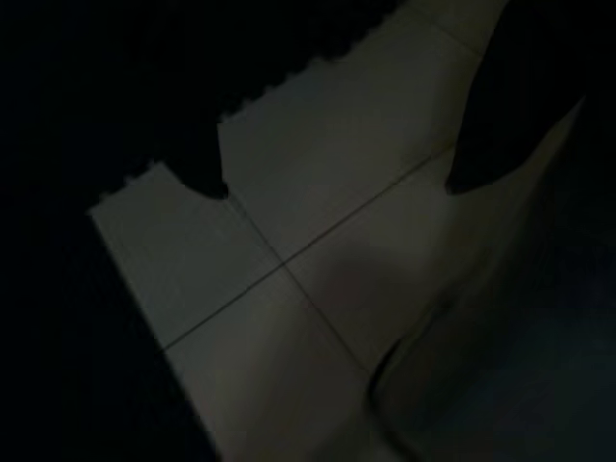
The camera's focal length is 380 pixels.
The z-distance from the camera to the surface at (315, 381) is 20 in.
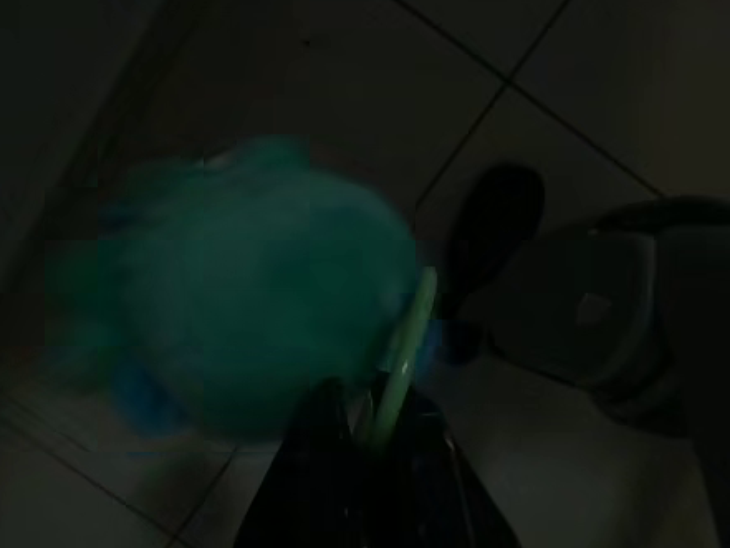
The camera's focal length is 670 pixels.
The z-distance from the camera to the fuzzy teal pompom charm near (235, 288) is 5 in.
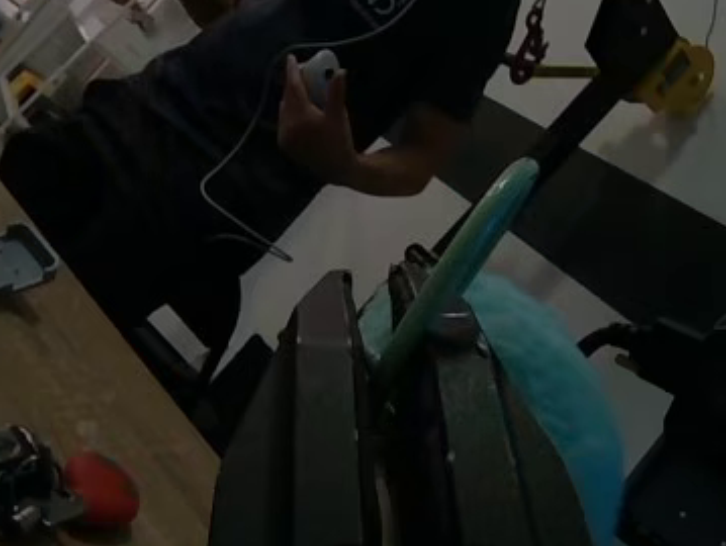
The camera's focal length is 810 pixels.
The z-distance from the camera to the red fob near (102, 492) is 14 in.
